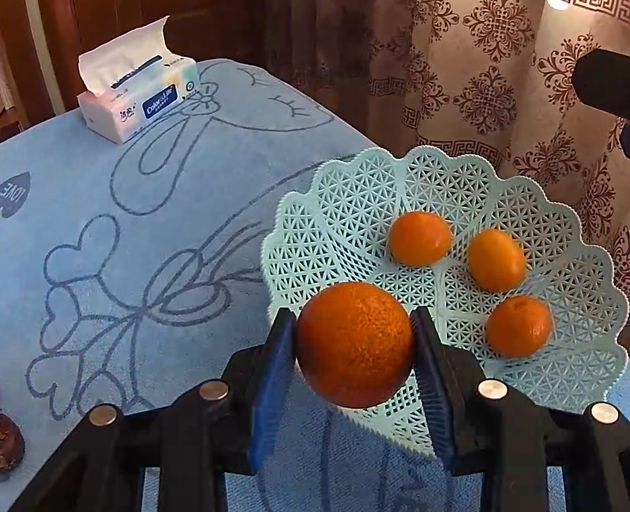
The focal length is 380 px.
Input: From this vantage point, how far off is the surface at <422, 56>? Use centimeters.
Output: 67.3
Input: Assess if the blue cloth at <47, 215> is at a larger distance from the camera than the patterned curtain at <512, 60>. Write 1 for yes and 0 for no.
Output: 0
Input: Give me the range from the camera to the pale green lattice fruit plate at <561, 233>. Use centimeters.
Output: 22.8
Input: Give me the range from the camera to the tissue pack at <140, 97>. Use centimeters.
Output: 35.5
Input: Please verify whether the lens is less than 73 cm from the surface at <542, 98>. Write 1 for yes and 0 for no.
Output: 1
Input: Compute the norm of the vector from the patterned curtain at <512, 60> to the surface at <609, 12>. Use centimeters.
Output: 24.6
